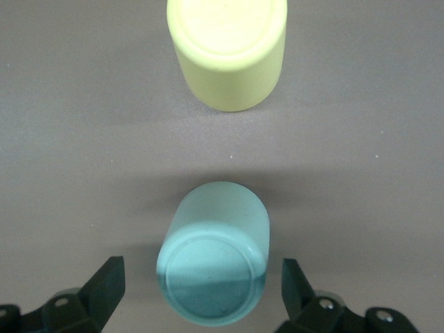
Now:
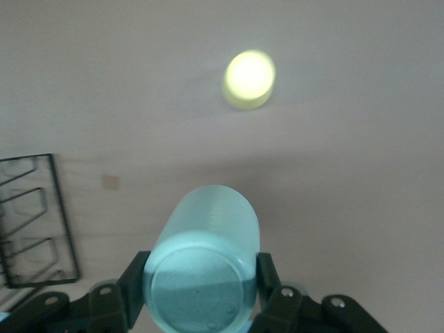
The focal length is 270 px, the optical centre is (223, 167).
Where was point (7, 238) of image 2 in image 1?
out of view
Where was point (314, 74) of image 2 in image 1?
[362, 49]
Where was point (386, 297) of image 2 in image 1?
out of view
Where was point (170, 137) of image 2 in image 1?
[82, 155]
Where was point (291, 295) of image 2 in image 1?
on the gripper
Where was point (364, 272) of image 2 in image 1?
out of view
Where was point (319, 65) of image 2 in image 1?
[373, 32]
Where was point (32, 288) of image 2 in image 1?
out of view
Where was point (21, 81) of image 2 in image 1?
out of view
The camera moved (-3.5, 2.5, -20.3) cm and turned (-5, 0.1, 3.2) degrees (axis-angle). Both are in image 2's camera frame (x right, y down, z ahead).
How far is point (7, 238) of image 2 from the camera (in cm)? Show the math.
Match in image 1: out of view, so can't triangulate
Depth ≈ 46.5 cm
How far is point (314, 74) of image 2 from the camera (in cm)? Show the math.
Match in image 1: (362, 49)
Lens distortion: small
Corrected for the turn = (362, 49) rotated by (5, -0.1, -3.2) degrees = (360, 12)
Shift in y = 12 − 74 = -62 px
Pixels from centre = 12 − 167 = -155 px
Depth = (focal length × move down − pixels from centre × move ahead) ÷ shift = (270 × 2.5 − (-155) × (-20.3)) ÷ (-62) = (675 − 3146.5) ÷ (-62) = -2471.5 ÷ (-62) = 39.9 cm
